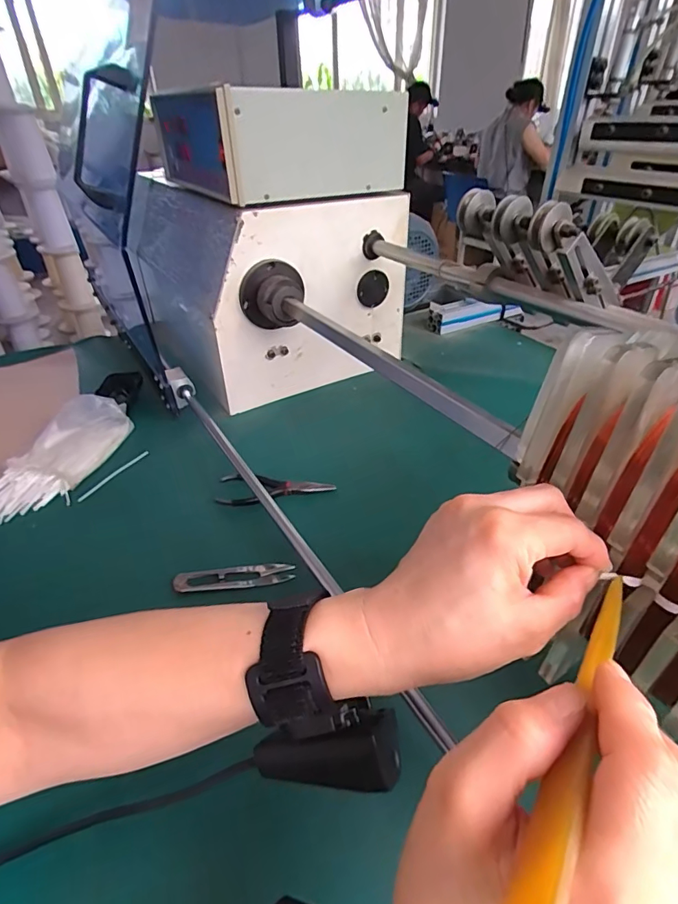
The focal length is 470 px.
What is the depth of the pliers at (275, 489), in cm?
51.4
